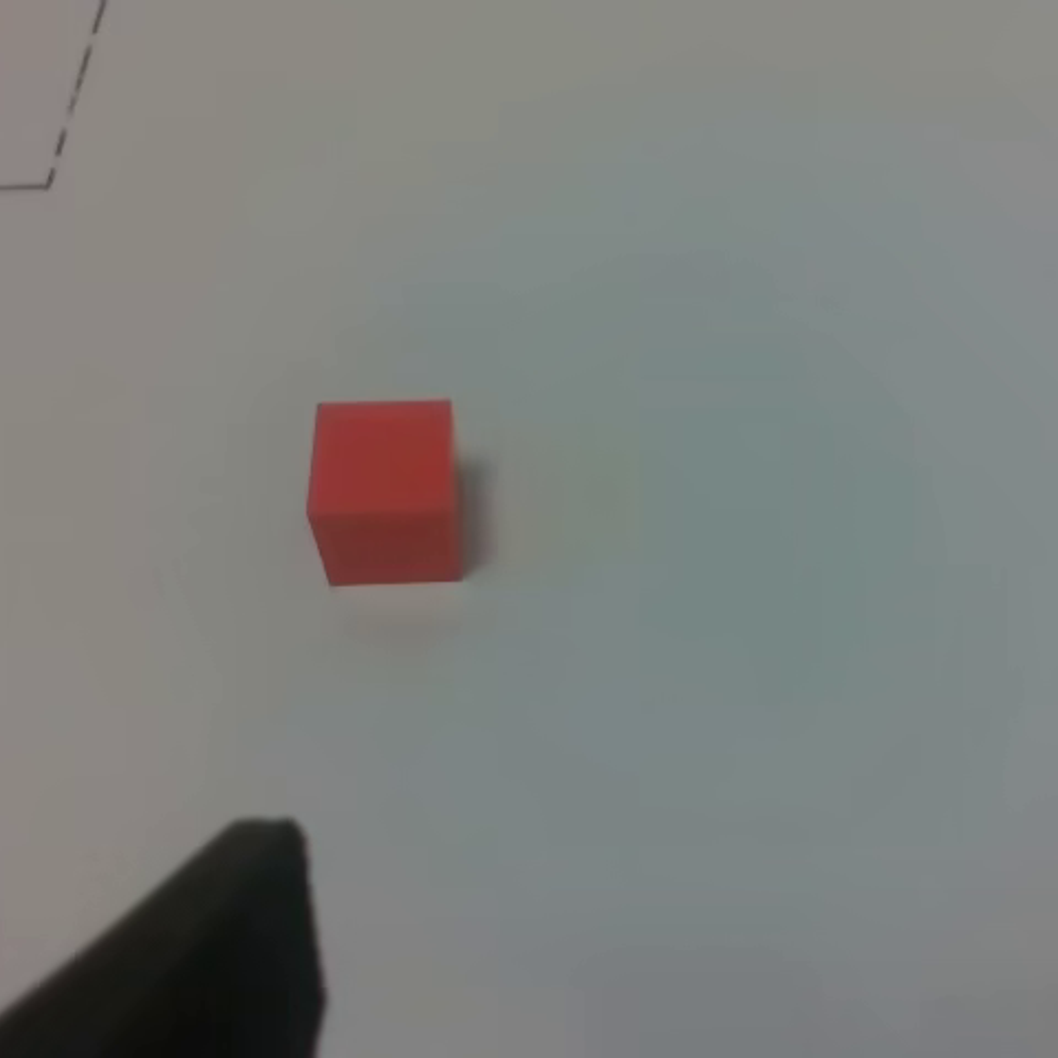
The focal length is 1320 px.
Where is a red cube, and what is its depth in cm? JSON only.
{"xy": [382, 505], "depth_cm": 37.8}
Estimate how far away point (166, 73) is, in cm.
55.8
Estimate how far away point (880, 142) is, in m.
0.53
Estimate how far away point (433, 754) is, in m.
0.37
